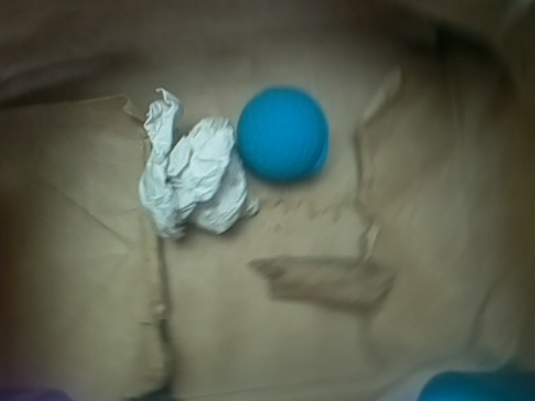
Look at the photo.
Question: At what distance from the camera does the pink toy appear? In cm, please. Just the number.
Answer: Not found.

Question: Where in the image do you see the blue ball, and how far from the camera (in cm)?
Answer: (x=282, y=133), 18.1 centimetres

Question: Locate the white paper wad and estimate the distance from the camera (cm).
Answer: (x=187, y=179), 17.3 centimetres

